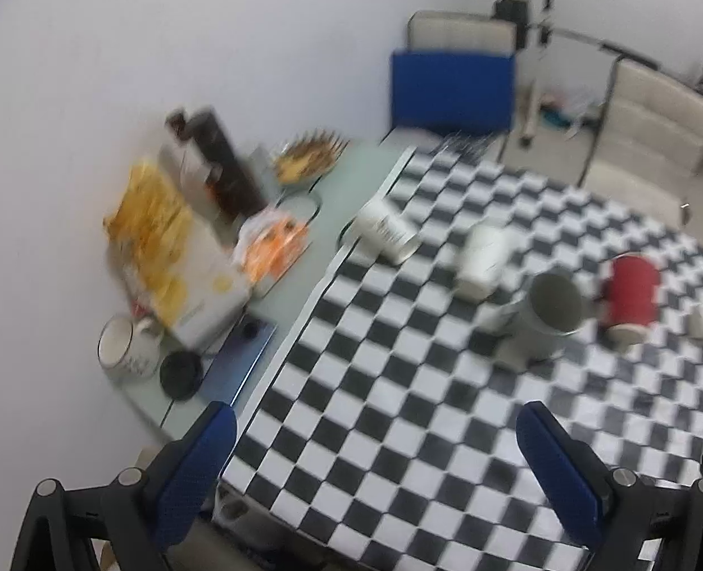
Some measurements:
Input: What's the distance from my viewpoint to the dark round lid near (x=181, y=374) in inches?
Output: about 21.3 in
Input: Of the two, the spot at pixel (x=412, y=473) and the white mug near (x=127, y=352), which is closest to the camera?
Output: the spot at pixel (x=412, y=473)
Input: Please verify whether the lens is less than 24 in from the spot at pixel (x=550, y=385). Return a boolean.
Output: true
